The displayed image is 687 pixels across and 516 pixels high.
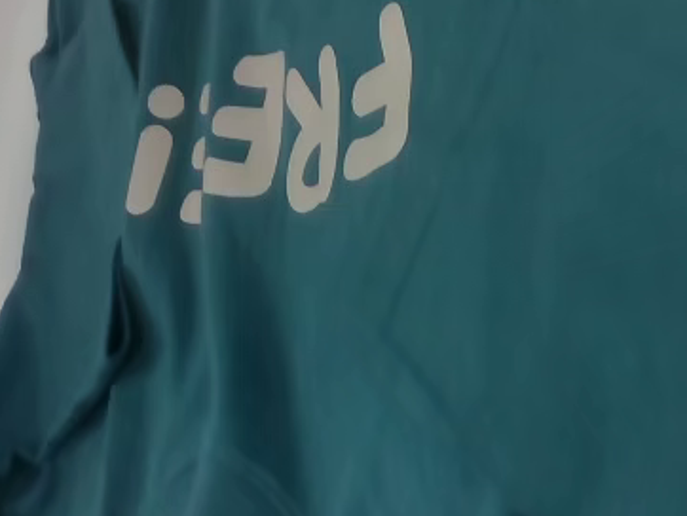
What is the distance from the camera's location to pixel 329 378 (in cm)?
33.0

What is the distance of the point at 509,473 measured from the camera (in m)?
0.258

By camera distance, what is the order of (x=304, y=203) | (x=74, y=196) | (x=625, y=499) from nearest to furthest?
(x=625, y=499), (x=304, y=203), (x=74, y=196)

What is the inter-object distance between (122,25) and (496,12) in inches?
10.51

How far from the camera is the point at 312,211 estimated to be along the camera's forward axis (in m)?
0.363

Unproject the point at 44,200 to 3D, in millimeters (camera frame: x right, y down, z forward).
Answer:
(-138, -27, 556)

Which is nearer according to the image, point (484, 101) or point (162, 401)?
point (484, 101)

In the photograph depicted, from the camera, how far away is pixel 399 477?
0.294 meters

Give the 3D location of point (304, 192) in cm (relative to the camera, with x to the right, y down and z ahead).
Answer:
(-1.2, -2.1, 37.1)

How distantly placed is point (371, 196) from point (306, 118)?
0.188 ft

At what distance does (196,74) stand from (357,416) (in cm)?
19.1

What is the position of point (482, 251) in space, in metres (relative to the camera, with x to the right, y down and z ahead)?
(0.034, -0.002, 0.281)

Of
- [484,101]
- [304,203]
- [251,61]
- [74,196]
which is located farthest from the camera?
[74,196]

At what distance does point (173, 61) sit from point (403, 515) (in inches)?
9.43

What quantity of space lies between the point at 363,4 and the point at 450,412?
0.473ft

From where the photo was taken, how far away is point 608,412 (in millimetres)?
235

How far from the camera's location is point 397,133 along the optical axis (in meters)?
0.330

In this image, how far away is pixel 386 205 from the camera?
1.069 feet

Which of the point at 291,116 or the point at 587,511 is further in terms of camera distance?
the point at 291,116

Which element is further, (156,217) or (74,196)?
(74,196)

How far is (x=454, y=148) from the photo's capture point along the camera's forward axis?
0.301 meters

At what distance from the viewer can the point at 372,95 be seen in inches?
13.66

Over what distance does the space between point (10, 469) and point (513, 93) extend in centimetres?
35.7
